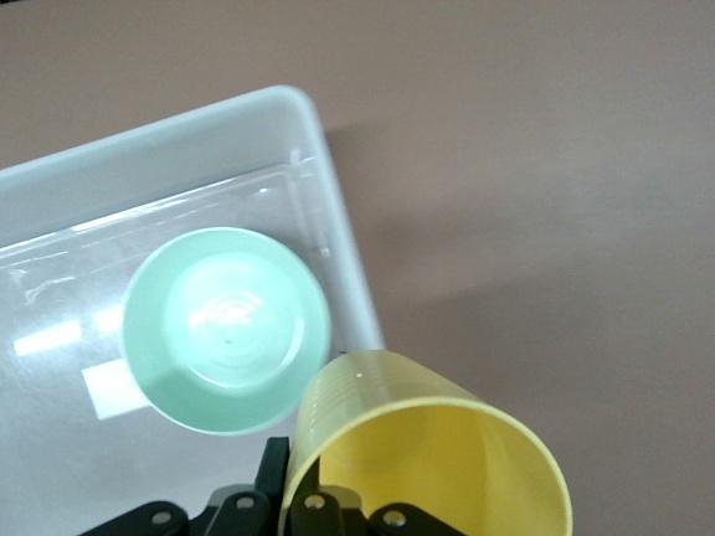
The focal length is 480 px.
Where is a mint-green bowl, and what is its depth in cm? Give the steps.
Position in the image: (227, 328)
Endpoints: (122, 330), (329, 330)
Size in pixels = 329 - 122 = 207 px
True size ≈ 13.3 cm
Depth = focal length · true size / size in pixels = 480 · 13.3 / 207 = 30.8 cm
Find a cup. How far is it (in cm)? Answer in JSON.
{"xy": [396, 433], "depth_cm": 19.3}
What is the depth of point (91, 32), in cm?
31.0
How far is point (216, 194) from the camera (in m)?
0.317
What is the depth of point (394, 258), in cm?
32.4
